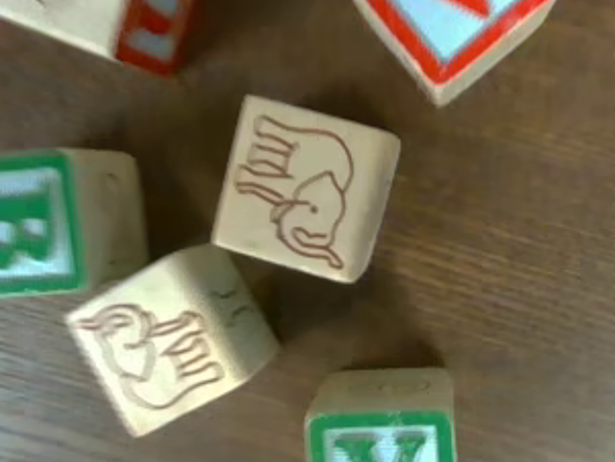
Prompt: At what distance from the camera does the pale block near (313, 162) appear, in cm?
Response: 13cm

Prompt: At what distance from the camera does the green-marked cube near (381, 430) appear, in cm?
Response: 13cm

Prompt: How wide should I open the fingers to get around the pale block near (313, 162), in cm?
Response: 3cm

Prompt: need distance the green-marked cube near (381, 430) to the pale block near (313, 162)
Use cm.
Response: 5cm

